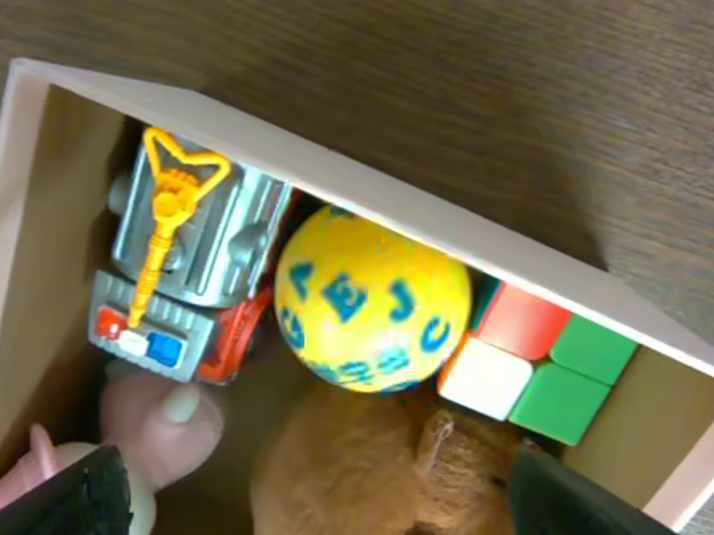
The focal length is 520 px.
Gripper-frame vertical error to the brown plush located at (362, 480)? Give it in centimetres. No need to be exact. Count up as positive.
-6
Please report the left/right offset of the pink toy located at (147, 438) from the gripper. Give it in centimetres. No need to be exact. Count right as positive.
-7
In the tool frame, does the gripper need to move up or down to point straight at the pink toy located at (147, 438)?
down
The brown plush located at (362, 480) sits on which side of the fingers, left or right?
right
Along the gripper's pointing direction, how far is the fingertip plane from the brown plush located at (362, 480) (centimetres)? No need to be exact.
6
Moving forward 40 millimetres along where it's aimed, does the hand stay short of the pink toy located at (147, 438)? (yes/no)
Yes.
